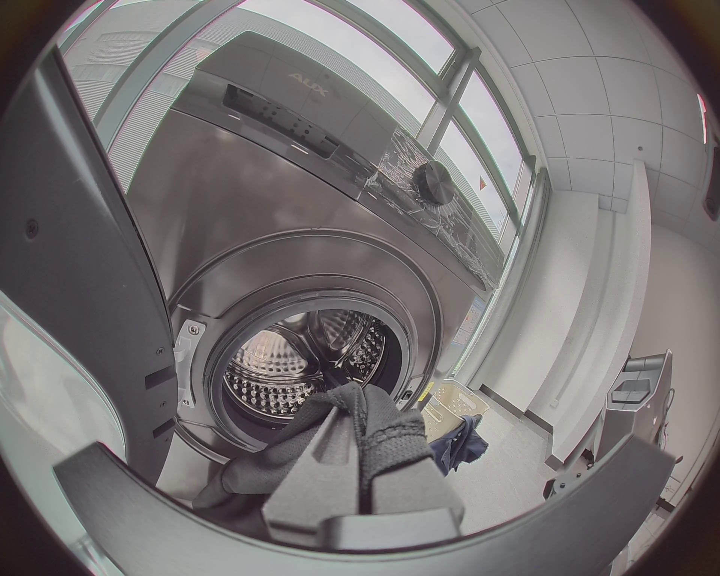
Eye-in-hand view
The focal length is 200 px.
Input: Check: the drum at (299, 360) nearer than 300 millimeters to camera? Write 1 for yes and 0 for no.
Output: 0
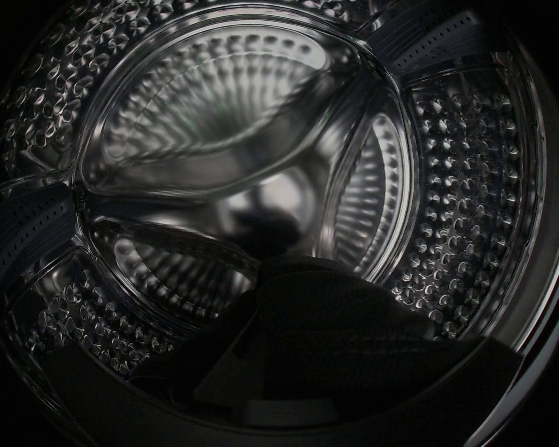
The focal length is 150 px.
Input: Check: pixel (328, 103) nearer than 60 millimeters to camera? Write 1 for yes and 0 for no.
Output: 0
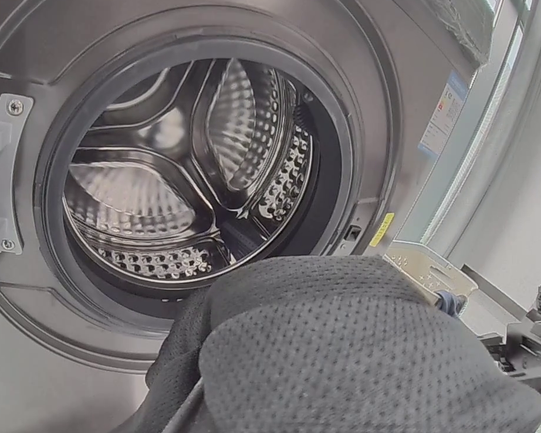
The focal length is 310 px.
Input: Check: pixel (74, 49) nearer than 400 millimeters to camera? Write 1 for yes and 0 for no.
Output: 1
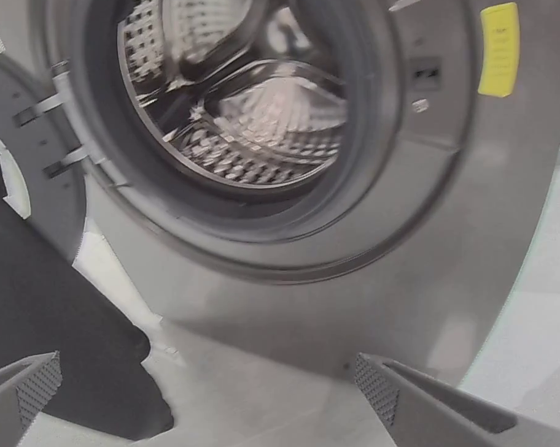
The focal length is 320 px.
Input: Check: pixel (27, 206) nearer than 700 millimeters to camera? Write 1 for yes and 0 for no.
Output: 1
